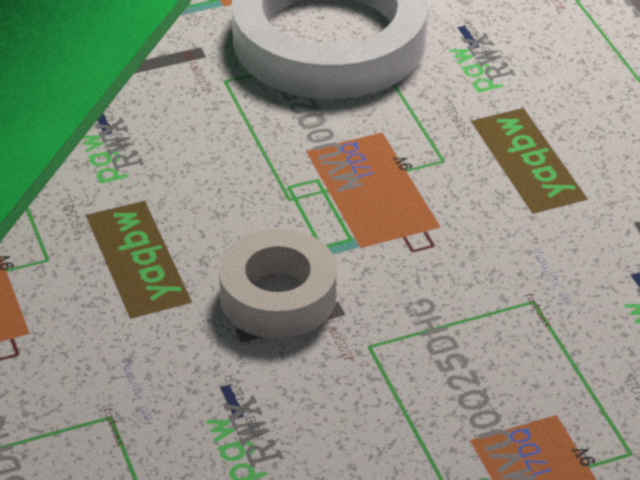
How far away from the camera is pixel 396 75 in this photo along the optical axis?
1091mm

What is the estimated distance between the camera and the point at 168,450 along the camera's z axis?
0.902 metres

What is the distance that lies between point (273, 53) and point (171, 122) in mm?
67

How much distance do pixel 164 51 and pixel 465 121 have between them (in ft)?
0.579

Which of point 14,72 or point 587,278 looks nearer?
point 587,278

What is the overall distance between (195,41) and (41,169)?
143 millimetres

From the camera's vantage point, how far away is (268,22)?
3.592ft

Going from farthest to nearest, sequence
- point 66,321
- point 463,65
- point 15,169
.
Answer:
point 463,65, point 15,169, point 66,321

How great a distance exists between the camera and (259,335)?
0.954 meters

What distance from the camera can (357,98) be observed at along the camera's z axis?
3.561 ft

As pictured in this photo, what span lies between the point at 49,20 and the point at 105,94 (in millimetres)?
73

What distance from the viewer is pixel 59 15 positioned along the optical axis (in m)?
1.120

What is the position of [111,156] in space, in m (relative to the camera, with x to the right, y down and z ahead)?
(-0.110, -0.044, 1.049)

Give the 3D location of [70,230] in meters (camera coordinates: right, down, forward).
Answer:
(-0.127, -0.005, 1.008)

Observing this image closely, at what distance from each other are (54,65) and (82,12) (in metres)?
0.049

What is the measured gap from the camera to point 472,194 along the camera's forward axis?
3.376 feet

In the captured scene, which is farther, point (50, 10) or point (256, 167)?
point (50, 10)

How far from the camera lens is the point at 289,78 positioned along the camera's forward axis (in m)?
1.081

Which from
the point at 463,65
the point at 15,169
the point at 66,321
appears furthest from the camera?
the point at 463,65

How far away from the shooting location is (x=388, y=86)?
1.092 meters

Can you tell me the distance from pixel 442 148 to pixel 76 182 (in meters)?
0.194

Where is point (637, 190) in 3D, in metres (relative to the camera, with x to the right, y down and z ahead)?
(0.165, -0.026, 1.032)

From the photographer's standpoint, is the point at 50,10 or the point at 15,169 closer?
the point at 15,169
